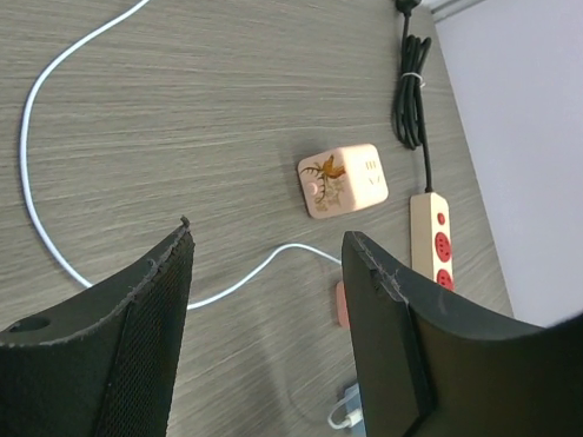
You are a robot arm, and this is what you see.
**Question:** Could a small leftward step, from the camera's view, help line the gripper up with the pink cube at (342, 179)?
**Answer:** no

**Question:** Suppose the camera were aimed squarely at the pink cube at (342, 179). Which way, left or right, should it pan to center the white adapter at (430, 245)?
**Answer:** right

**Question:** After a pan to centre the white adapter that goes twice as far as needed, on which side of centre does the white adapter end up, right or left?
**Answer:** left

